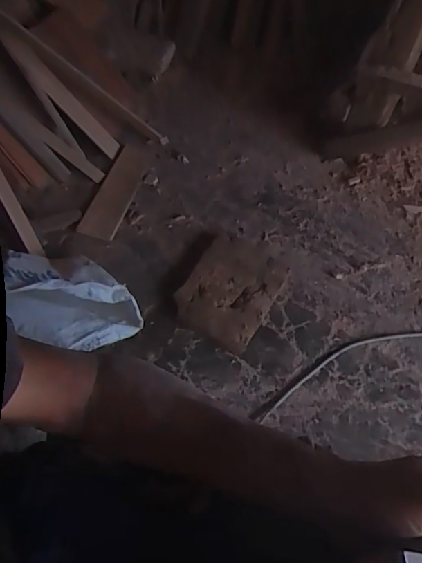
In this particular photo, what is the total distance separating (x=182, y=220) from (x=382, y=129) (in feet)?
1.671

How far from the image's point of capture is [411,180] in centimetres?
108.3

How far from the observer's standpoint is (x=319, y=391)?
781mm

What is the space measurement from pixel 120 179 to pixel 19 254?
0.362 metres

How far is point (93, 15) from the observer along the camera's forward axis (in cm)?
115.5

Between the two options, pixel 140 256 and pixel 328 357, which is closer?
pixel 328 357

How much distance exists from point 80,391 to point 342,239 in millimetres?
770

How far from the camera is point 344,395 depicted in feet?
2.569

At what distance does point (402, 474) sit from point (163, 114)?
1.055 m

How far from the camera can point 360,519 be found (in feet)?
0.990

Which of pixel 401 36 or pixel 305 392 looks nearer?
pixel 305 392

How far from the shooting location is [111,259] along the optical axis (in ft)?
2.931

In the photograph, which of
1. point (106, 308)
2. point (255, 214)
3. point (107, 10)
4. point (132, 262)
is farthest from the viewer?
point (107, 10)

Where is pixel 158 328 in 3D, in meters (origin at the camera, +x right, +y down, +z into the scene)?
(-0.098, 0.087, 0.828)

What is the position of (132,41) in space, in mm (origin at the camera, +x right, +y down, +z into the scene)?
(-214, -654, 1219)

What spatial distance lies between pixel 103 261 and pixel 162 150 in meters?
0.375

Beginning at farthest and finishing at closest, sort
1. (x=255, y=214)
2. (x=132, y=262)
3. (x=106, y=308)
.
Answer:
1. (x=255, y=214)
2. (x=132, y=262)
3. (x=106, y=308)

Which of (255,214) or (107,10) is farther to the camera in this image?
(107,10)

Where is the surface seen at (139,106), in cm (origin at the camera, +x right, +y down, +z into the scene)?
(-18.6, -45.7, 116.5)

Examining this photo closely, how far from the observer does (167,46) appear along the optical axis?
124.7 centimetres

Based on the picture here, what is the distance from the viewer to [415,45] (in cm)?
90.6

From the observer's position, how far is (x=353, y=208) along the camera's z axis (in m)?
1.059

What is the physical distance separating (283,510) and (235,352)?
470mm
